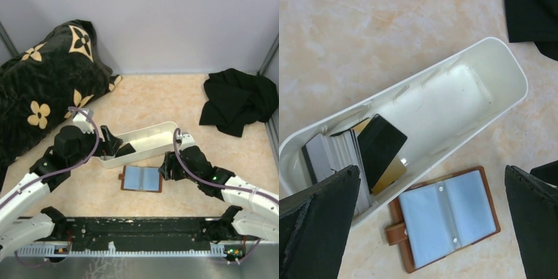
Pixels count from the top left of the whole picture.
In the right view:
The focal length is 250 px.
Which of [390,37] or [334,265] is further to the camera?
[390,37]

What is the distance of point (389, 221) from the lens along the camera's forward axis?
0.321m

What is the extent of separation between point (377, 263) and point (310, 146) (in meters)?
0.160

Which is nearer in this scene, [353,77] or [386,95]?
[386,95]

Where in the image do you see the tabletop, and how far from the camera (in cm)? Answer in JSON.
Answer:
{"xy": [297, 57], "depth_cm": 32.3}

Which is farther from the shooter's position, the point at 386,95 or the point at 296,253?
the point at 386,95

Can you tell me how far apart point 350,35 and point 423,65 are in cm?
11.4

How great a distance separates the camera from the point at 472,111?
41.1cm

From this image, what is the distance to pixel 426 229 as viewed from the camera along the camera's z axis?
0.324 metres

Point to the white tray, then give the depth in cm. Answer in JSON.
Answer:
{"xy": [454, 102], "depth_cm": 39.9}

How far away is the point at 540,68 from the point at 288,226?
21.55 inches

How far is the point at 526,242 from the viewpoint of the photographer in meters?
0.113

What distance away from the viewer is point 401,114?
359mm

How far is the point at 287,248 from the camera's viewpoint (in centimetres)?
7.8

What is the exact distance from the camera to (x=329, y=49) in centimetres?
34.2

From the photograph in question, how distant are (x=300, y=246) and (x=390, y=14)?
0.383 m

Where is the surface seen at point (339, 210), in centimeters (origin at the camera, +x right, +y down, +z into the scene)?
(-3.7, 3.3, 11.9)

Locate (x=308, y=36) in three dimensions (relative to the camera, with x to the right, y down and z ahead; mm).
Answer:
(-144, -135, 334)

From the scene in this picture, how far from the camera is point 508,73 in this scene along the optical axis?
1.257 feet
